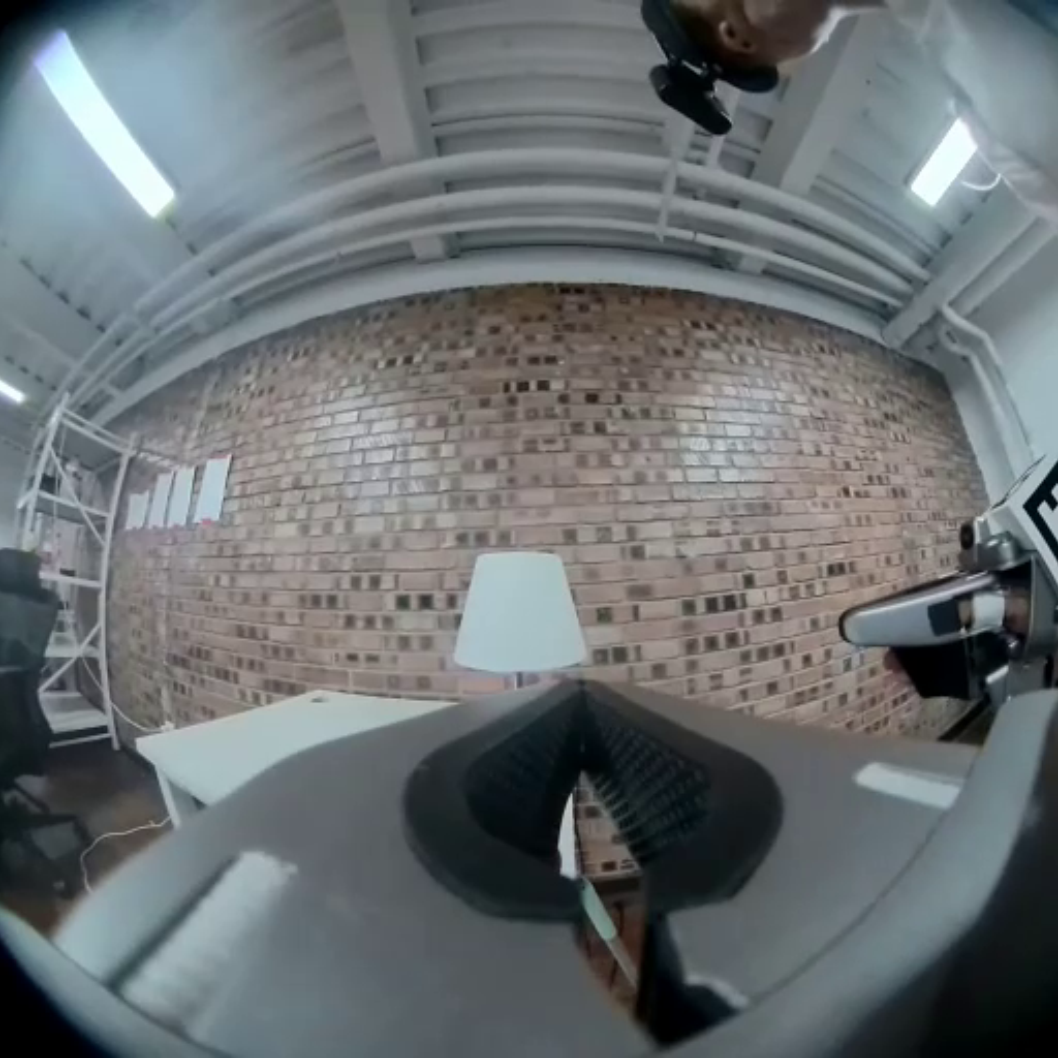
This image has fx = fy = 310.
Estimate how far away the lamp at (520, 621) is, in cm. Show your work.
Physical size ≈ 17.2 cm
Opposite edges: (520, 552), (520, 672)
Size in the image = 672 − 552 = 120 px
Distance from the camera = focal length × physical size ÷ size in the image = 310 × 17.2 ÷ 120 = 44.4 cm
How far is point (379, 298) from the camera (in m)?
1.143
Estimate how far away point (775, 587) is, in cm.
94.6
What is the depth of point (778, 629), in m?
0.914
